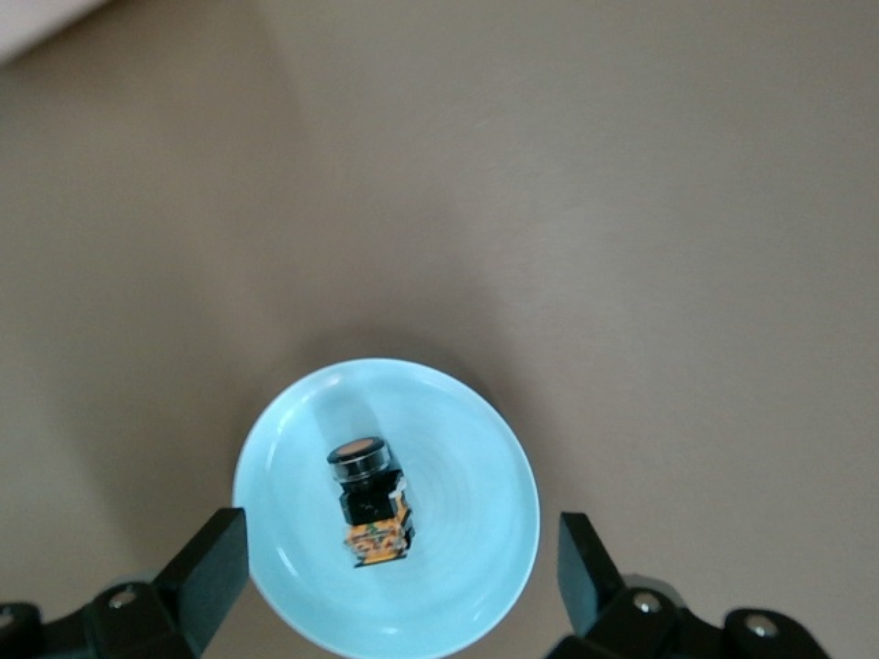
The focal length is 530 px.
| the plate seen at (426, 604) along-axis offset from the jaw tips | 149 mm |
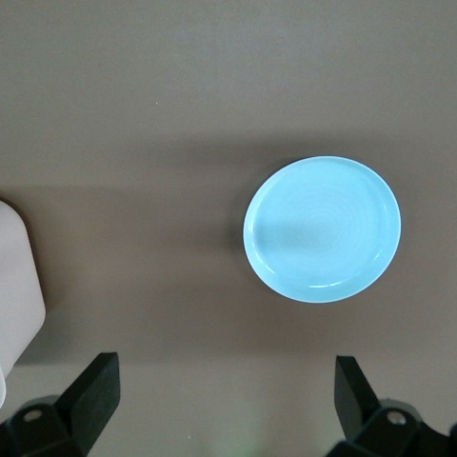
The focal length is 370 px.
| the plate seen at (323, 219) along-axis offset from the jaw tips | 282 mm |
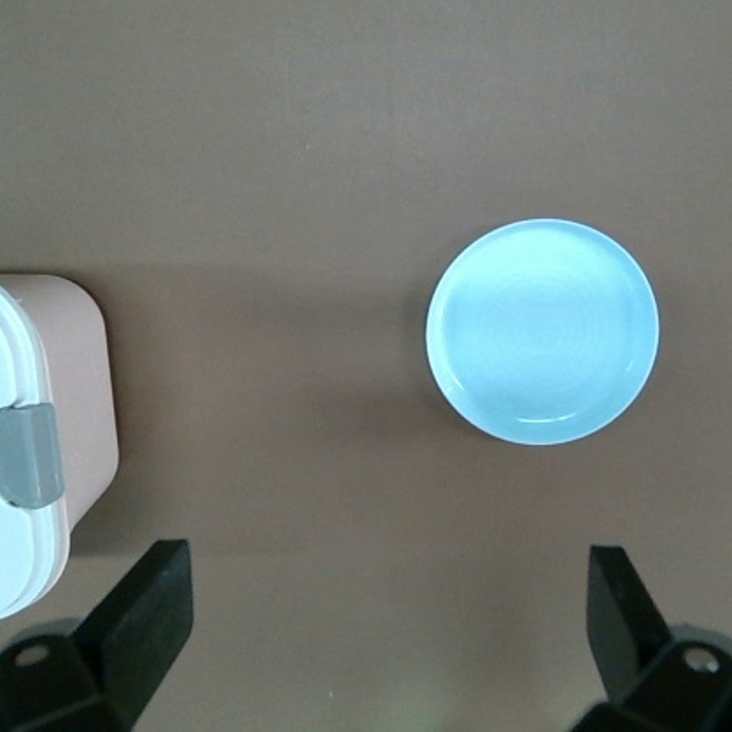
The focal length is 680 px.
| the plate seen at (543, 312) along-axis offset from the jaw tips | 388 mm |
